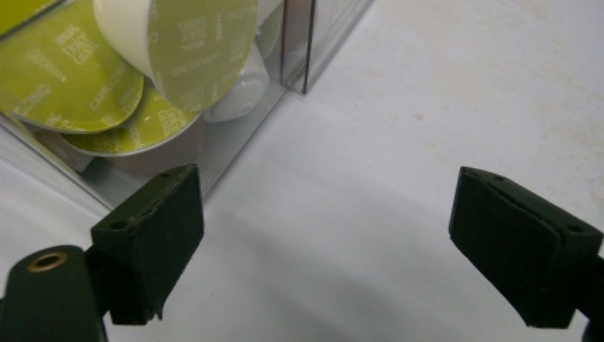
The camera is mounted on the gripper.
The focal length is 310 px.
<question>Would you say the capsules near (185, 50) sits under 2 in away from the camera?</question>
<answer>No.</answer>
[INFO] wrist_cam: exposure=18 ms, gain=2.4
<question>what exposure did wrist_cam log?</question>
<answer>The logged exposure is 18 ms.</answer>
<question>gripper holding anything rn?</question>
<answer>No, the jaws are apart with nothing between them.</answer>
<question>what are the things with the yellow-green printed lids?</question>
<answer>They look like coffee capsules.</answer>
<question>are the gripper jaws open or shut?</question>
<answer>Open</answer>
